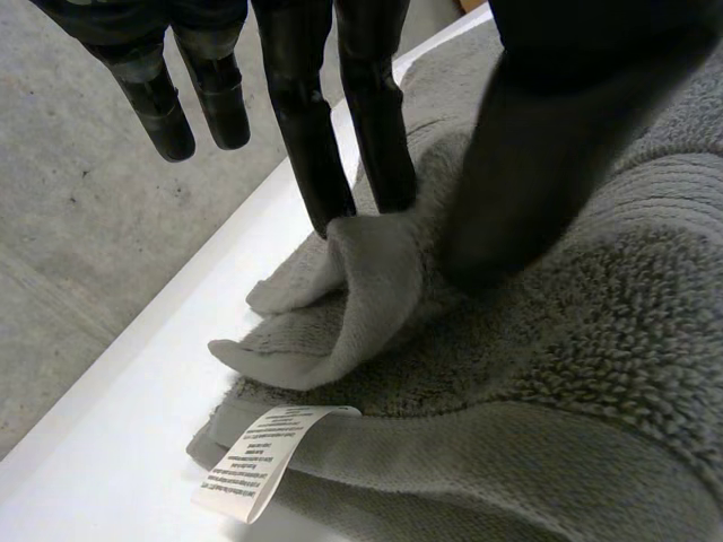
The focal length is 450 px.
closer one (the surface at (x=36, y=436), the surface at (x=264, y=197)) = the surface at (x=36, y=436)
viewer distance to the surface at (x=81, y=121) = 56 cm
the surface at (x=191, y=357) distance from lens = 32 cm
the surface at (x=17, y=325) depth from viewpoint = 49 cm
